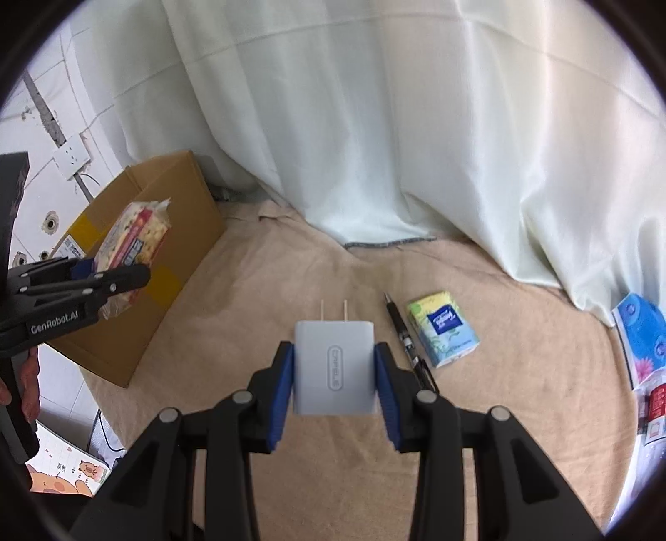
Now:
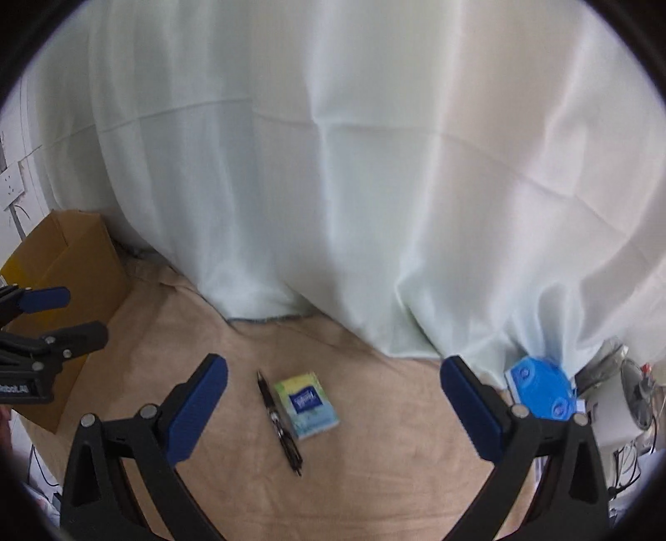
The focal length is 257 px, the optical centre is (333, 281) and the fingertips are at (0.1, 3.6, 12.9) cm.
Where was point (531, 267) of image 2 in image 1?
[640, 190]
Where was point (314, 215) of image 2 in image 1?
[460, 113]
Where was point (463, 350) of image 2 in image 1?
[580, 278]
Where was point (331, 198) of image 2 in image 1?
[479, 94]
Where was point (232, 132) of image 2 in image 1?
[349, 45]
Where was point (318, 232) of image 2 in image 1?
[463, 133]
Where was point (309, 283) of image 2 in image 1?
[447, 194]
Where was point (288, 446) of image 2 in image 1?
[423, 376]
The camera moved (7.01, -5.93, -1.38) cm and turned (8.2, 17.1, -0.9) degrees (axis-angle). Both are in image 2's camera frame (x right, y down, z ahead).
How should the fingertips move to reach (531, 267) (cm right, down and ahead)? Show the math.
Same point in image 1: (640, 190)
Lens distortion: too large to triangulate
Depth ≈ 22.2 cm
Right of the camera ≈ 22.1 cm
Down from the camera ≈ -1.6 cm
From the fingertips = (right, down, depth) − fingertips = (22.1, -1.6, 22.2) − (0.1, 3.6, 12.9) = (22.0, -5.2, 9.3) cm
Is that point where the fingertips would close? no
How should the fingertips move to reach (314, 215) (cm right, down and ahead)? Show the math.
Same point in image 1: (460, 113)
Lens distortion: too large to triangulate
Depth ≈ 23.1 cm
Right of the camera ≈ -1.7 cm
Down from the camera ≈ -6.1 cm
From the fingertips = (right, down, depth) − fingertips = (-1.7, -6.1, 23.1) − (0.1, 3.6, 12.9) = (-1.8, -9.7, 10.2) cm
Is that point where the fingertips would close? no
